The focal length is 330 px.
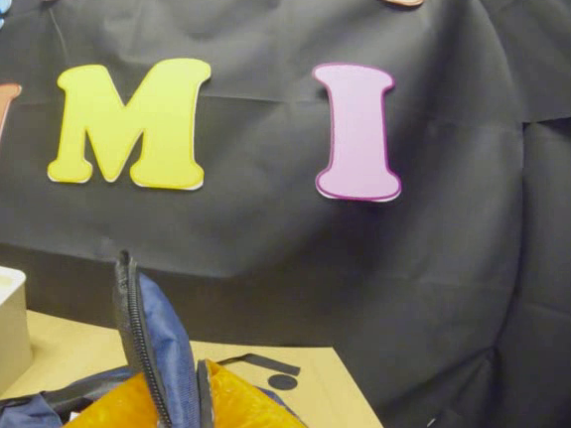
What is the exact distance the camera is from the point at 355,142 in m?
0.567

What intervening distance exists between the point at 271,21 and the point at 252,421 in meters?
0.751

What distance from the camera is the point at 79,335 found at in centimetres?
51.3

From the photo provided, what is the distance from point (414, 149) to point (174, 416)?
0.614m

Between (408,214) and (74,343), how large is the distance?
2.270 ft

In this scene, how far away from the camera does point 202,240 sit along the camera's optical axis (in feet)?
1.876

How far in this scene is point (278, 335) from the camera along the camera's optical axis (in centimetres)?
61.8

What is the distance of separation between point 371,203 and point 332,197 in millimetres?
76

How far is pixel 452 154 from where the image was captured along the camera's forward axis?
58.9 cm

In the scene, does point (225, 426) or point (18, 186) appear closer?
point (225, 426)

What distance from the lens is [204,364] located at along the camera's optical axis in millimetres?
119

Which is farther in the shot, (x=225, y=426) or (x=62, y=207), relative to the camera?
(x=62, y=207)

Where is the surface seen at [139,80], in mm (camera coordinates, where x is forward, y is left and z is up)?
(578, 275, 324)

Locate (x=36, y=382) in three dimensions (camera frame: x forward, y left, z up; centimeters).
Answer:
(31.9, 35.5, -29.2)

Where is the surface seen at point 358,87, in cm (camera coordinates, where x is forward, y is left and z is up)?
(56.9, -15.4, 26.5)

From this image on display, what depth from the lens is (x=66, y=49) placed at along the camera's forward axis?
0.570 m

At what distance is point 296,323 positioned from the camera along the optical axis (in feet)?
2.016

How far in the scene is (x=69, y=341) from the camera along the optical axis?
476 mm

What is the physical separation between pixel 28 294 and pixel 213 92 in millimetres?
647

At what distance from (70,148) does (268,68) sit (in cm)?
45.5

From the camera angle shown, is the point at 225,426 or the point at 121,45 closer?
the point at 225,426
